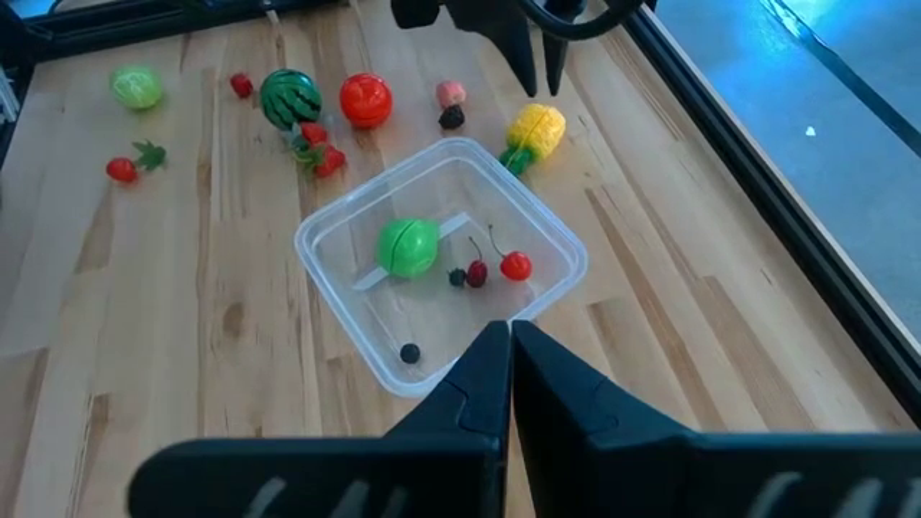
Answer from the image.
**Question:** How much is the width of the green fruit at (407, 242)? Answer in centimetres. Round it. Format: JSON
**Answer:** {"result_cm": 5}

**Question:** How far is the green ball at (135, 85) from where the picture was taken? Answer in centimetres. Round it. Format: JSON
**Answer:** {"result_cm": 51}

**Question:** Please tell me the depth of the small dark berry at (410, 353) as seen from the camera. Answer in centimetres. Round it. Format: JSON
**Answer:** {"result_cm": 36}

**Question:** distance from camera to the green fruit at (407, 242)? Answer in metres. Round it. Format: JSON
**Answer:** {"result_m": 0.38}

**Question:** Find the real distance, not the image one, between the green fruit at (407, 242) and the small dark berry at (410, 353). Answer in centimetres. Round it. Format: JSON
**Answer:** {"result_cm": 9}

